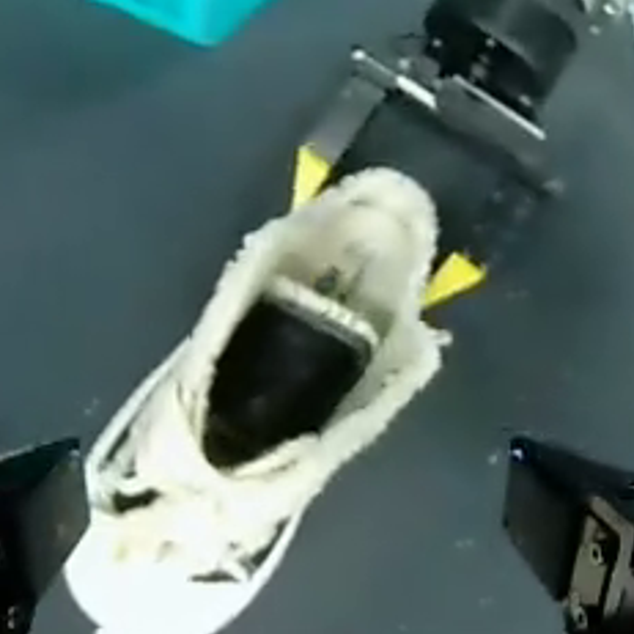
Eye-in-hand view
is the shoe at <311, 349> over 30 millimeters wide
Yes
What's the camera depth reading for the shoe at <311, 349>?
229 millimeters
